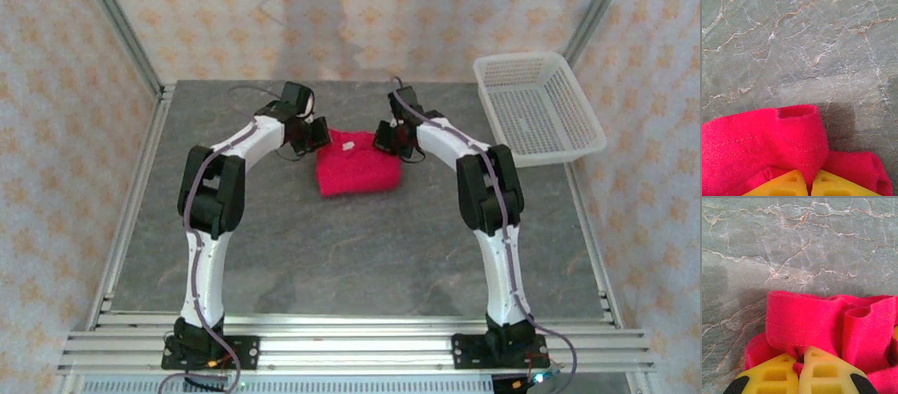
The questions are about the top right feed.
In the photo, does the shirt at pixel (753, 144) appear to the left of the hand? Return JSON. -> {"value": true}
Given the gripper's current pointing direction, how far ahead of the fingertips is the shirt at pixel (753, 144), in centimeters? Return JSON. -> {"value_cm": 0.7}
